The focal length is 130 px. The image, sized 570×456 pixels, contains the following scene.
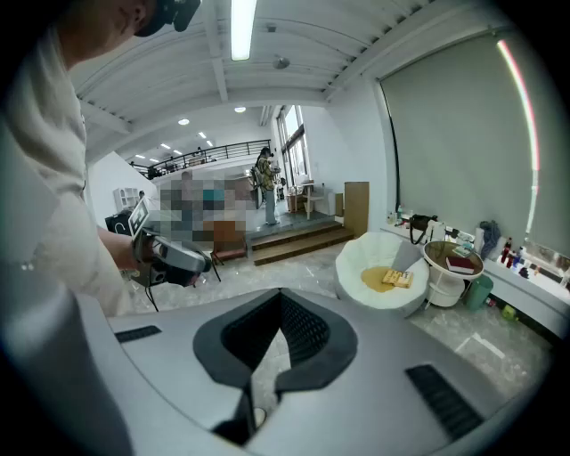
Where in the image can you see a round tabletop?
(445,251)

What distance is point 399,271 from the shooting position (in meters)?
0.994

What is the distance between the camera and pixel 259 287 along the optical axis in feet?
5.044

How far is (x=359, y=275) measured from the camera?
1.100 meters

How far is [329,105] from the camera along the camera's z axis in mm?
2156

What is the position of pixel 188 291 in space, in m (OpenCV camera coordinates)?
(-1.326, 0.923, 1.522)

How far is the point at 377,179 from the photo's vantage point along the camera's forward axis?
1.706 meters

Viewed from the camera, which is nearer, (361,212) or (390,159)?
(390,159)

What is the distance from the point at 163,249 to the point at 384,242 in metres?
1.634

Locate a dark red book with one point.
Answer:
(464, 264)

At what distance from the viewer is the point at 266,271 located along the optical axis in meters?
1.821

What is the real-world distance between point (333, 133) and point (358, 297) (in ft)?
9.482

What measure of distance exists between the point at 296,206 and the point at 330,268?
8.067 feet

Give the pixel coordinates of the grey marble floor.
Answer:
(462, 338)

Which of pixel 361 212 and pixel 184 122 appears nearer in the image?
pixel 361 212

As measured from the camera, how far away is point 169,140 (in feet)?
16.622

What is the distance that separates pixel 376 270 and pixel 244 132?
8061 millimetres

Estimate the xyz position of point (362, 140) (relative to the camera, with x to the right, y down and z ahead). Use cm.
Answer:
(123.9, -133.8, 173.9)

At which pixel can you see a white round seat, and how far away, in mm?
[352,259], 1207 mm

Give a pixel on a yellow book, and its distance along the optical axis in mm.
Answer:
(394, 277), 908 mm

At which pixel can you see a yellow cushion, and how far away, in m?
(373, 278), 1.026 m

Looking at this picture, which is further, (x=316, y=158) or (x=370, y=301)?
(x=316, y=158)

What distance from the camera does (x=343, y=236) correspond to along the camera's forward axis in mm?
2266
